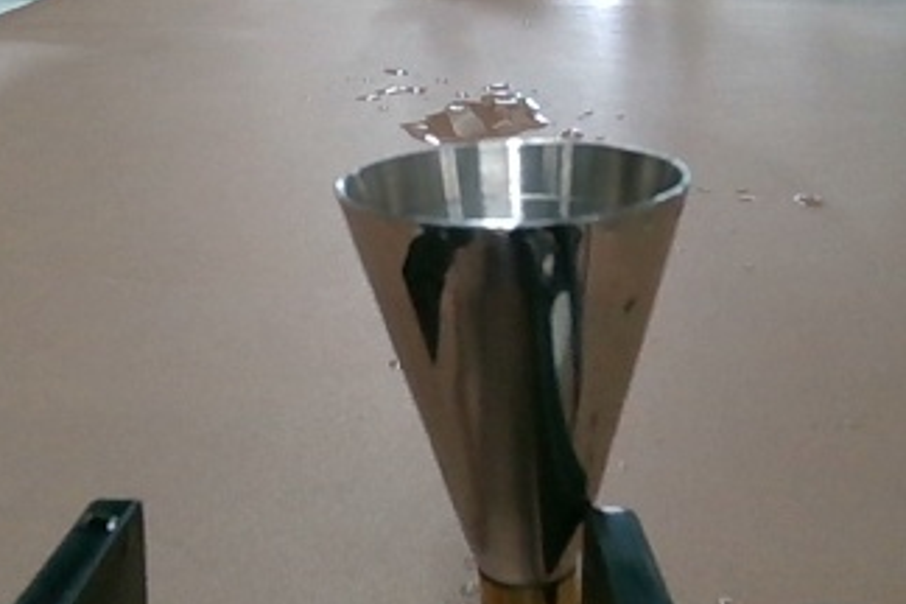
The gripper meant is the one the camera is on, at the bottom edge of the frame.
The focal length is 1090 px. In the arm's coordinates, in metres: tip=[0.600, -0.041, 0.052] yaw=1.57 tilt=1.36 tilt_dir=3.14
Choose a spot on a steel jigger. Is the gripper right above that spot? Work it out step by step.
Steel jigger: pixel (510, 334)
Spot straight below the gripper: (359, 586)
Gap right in the picture: about 0.020 m
Gap up in the picture: about -0.021 m (measured in the arm's xy plane; from this camera angle, the point appears above the landing spot)
Picture right, in the arm's axes = (cos(yaw), sin(yaw)) = (cos(1.57), sin(1.57)) = (0.001, 1.000)
Picture up, in the arm's axes = (-sin(yaw), cos(yaw)) = (-1.000, 0.001)
Move = gap right * picture right + gap up * picture up = 0.020 * (0.001, 1.000) + (-0.021) * (-1.000, 0.001) = (0.021, 0.020) m
Goal = tip + move = (0.600, -0.041) + (0.021, 0.020) = (0.621, -0.021) m
Distance to move = sqrt(0.021^2 + 0.020^2) = 0.029 m
Lined up (within 0.02 m)? 0.029 >= 0.02, so no
